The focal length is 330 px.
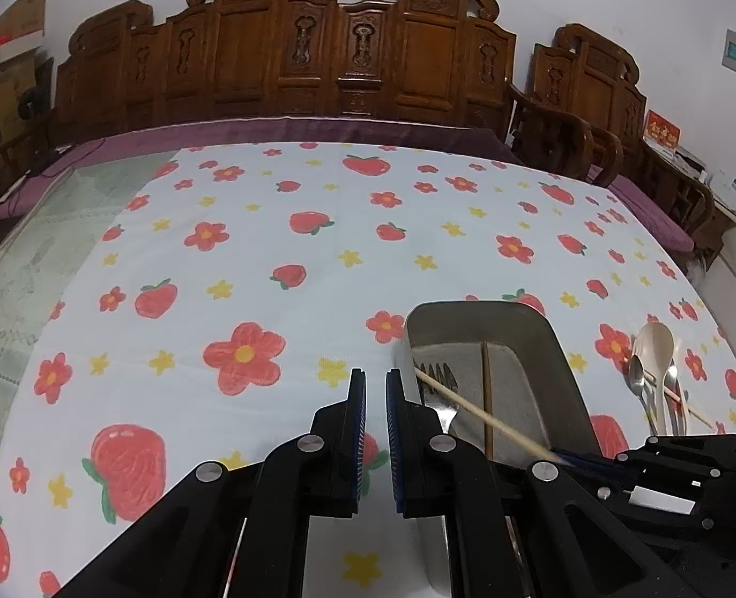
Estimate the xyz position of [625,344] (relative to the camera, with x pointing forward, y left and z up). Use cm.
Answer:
(29.9, -30.3, -5.4)

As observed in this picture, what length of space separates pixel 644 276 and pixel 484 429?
1.436 ft

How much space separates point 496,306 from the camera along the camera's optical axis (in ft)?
0.822

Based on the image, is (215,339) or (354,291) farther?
(354,291)

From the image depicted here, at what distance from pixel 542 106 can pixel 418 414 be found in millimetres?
1101

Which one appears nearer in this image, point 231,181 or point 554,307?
point 554,307

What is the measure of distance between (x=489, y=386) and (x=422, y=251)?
0.176m

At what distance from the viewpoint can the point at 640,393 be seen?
0.250m

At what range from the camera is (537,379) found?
9.71 inches

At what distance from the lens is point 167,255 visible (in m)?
0.328

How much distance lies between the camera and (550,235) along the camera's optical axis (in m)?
0.435

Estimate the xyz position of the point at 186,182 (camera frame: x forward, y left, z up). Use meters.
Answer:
(0.447, 0.292, 0.185)

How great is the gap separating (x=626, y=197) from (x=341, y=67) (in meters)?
1.153

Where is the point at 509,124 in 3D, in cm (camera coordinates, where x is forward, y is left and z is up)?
(106.3, -54.5, 67.7)

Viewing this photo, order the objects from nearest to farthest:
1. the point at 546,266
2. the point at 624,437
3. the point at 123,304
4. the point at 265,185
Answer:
the point at 624,437
the point at 123,304
the point at 546,266
the point at 265,185

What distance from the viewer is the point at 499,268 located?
36.4 cm

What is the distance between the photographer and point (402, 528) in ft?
0.573

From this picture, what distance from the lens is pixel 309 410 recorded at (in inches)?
9.03

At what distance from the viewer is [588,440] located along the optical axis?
17.6 cm

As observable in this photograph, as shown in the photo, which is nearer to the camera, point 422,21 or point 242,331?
point 242,331

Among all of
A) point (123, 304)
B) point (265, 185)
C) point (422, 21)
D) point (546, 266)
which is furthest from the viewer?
point (422, 21)

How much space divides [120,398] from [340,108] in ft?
3.831

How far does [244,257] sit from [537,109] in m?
1.017
